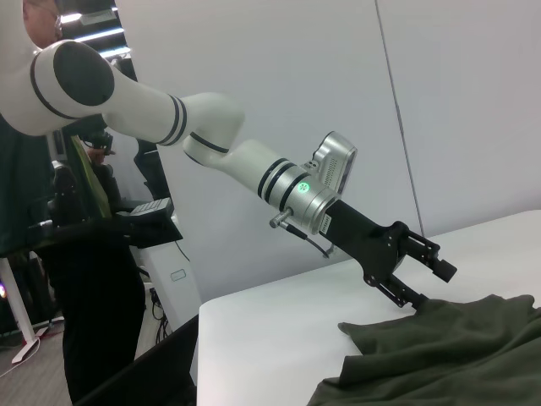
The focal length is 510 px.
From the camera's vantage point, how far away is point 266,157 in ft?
2.038

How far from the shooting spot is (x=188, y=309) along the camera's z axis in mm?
1865

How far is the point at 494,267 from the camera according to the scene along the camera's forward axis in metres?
0.666

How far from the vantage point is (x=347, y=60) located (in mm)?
830

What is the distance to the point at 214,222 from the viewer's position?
85.3 centimetres

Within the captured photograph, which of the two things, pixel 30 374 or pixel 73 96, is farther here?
pixel 30 374

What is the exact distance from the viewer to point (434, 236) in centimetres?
89.2

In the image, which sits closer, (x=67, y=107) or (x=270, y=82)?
(x=67, y=107)

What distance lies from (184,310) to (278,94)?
4.030ft

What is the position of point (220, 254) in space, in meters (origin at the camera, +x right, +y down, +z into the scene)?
(-0.093, 0.083, 0.862)

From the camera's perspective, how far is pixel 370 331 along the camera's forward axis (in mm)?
560

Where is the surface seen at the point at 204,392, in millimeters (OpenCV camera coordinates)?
(-74, 196, 537)

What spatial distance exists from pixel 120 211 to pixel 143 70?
1.362m

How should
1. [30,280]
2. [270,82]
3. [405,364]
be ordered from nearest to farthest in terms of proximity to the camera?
1. [405,364]
2. [270,82]
3. [30,280]

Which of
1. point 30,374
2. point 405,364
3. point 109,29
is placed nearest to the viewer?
point 405,364

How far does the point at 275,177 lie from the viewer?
0.602m

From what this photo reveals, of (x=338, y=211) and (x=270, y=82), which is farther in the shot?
(x=270, y=82)

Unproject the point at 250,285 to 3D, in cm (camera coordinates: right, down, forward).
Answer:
(-4.3, 13.7, 87.4)

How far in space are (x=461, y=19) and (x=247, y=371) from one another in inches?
25.71

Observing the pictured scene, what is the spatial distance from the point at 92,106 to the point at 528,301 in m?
0.484

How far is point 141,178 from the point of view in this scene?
488.8 cm

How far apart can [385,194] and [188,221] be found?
0.337m

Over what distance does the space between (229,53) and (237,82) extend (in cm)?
4.5
